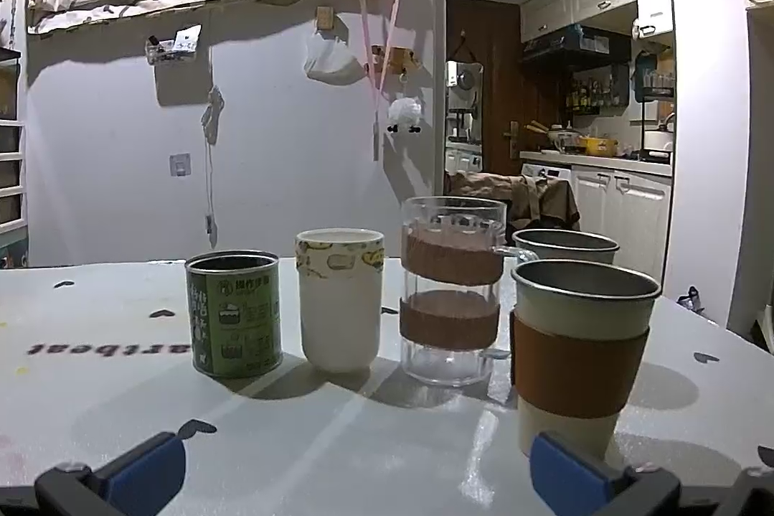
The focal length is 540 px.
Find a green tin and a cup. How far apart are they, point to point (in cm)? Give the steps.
Green tin: pixel (233, 287), depth ~ 36.9 cm
Cup: pixel (336, 261), depth ~ 36.0 cm
Difference in the image plane ~ 7.5 cm
Depth difference = 36.9 - 36.0 = 0.9 cm
Total distance = sqrt(difference in the image plane**2 + depth difference**2) = sqrt(7.5**2 + 0.9**2) = 7.6 cm
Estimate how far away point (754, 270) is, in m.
1.43
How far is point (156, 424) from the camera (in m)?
0.32
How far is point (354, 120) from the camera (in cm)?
128.2
